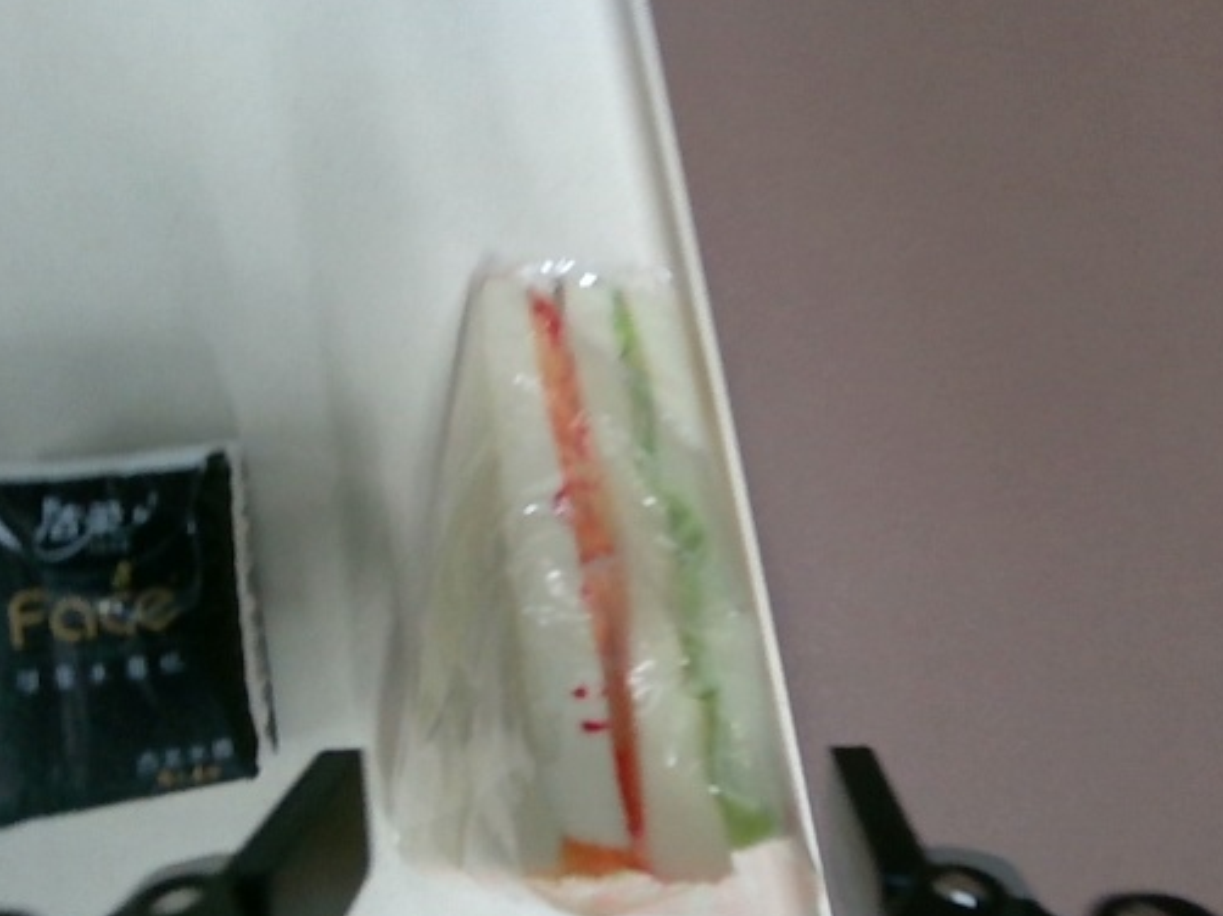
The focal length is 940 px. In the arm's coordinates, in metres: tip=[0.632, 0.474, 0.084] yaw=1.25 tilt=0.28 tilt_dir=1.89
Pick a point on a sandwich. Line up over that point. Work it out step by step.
Sandwich: at (593, 641)
Where the gripper would land: (572, 707)
Error right in the picture ≈ 0.005 m
Error up in the picture ≈ 0.013 m
Picture right, in the arm's axes = (cos(yaw), sin(yaw)) = (cos(1.25), sin(1.25)) = (0.315, 0.949)
Picture up, in the arm's axes = (-sin(yaw), cos(yaw)) = (-0.949, 0.315)
Move = error right * picture right + error up * picture up = 0.005 * (0.315, 0.949) + 0.013 * (-0.949, 0.315) = (-0.011, 0.009) m
Target = tip + move = (0.632, 0.474) + (-0.011, 0.009) = (0.621, 0.483) m
Length of the move = sqrt((-0.011)^2 + 0.009^2) = 0.014 m
Lined up before the move (within 0.02 m)? 0.014 < 0.02, so yes
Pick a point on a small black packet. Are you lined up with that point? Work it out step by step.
Small black packet: at (105, 629)
Where the gripper would land: (572, 707)
Error right in the picture ≈ -0.095 m
Error up in the picture ≈ 0.019 m
Picture right, in the arm's axes = (cos(yaw), sin(yaw)) = (cos(1.25), sin(1.25)) = (0.315, 0.949)
Picture up, in the arm's axes = (-sin(yaw), cos(yaw)) = (-0.949, 0.315)
Move = error right * picture right + error up * picture up = -0.095 * (0.315, 0.949) + 0.019 * (-0.949, 0.315) = (-0.048, -0.084) m
Target = tip + move = (0.632, 0.474) + (-0.048, -0.084) = (0.584, 0.390) m
Length of the move = sqrt((-0.048)^2 + (-0.084)^2) = 0.097 m
Lined up (within 0.02 m)? 0.097 >= 0.02, so no
